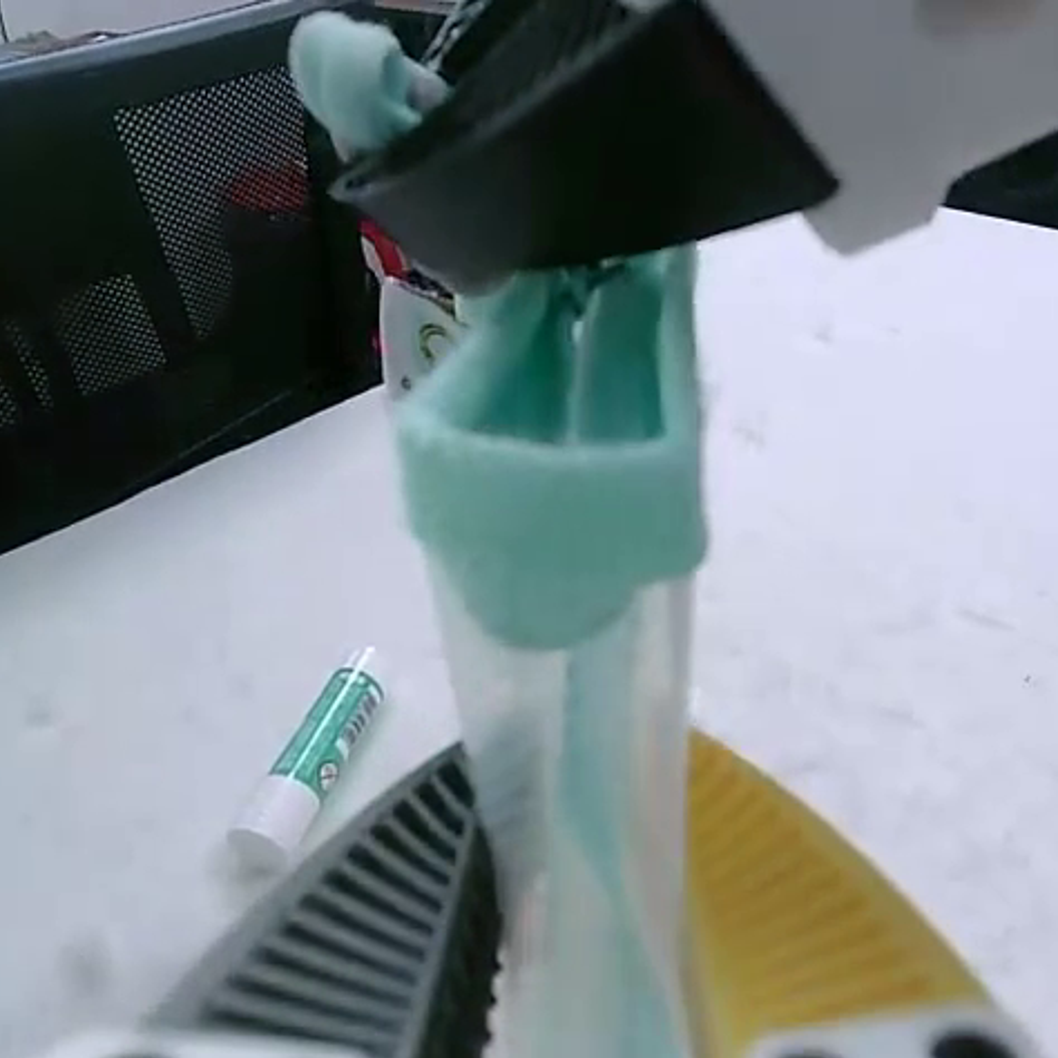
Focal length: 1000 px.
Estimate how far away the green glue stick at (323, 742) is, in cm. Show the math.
Actual size ≈ 7.2 cm
Edge pixels: (248, 864), (367, 672)
Size in the image = √((367 - 248)² + (864 - 672)²) = 226 px
Depth = focal length · actual size / size in the image = 1000 · 7.2 / 226 = 31.9 cm
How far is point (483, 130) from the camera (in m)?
0.104
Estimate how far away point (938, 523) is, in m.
0.409
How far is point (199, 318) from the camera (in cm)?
62.0
